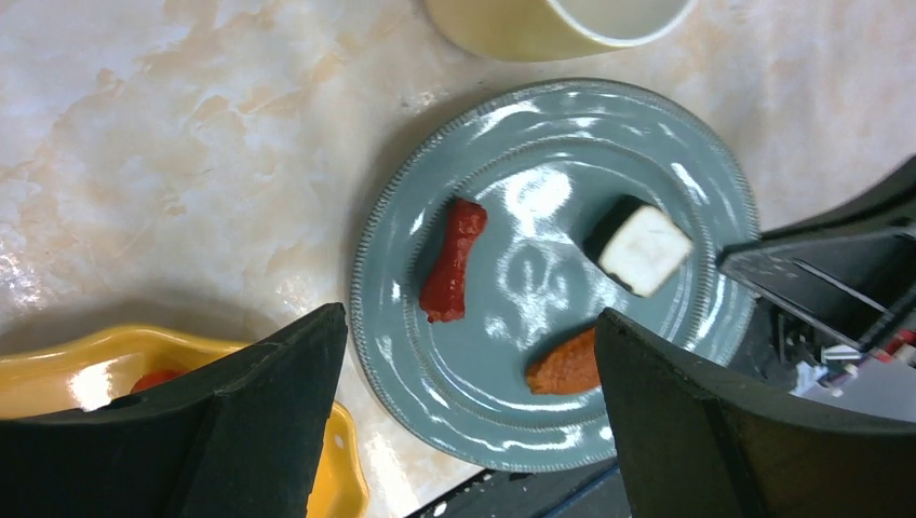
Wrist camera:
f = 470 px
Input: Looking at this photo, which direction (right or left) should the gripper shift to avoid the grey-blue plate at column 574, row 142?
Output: Left
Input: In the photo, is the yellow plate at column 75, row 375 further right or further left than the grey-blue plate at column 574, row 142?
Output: Left
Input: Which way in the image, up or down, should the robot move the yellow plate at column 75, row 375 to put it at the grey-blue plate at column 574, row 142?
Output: Up
